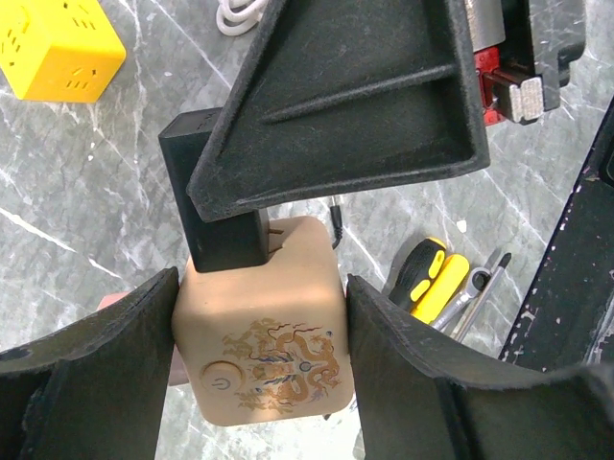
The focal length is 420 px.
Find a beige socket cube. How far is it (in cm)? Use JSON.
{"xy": [259, 315], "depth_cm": 12.6}
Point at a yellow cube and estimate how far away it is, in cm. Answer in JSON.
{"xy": [56, 47], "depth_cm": 25.9}
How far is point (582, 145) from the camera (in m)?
0.36
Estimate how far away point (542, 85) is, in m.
0.09
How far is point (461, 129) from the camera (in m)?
0.09
